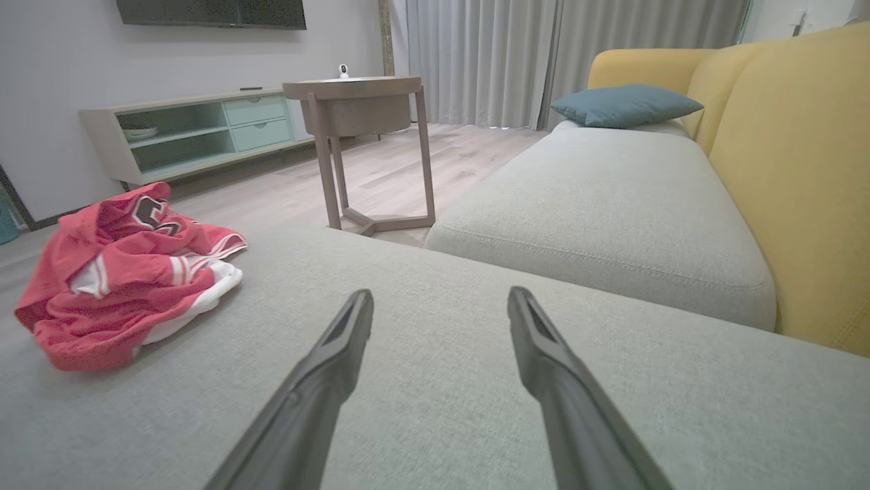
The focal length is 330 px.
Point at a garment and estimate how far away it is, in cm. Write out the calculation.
Pixel: (122, 271)
Opposite edges: (86, 208), (167, 336)
Size in pixels = √((167 - 86)² + (336 - 208)²) = 151 px
True size ≈ 14.9 cm
Depth = focal length × true size / size in pixels = 330 × 14.9 / 151 = 32.6 cm
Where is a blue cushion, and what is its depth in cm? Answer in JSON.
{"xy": [622, 105], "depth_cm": 136.1}
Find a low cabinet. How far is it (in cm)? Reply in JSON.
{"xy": [197, 130], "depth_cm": 190.1}
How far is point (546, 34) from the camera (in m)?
3.047
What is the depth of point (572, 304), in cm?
34.4
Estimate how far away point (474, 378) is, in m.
0.253
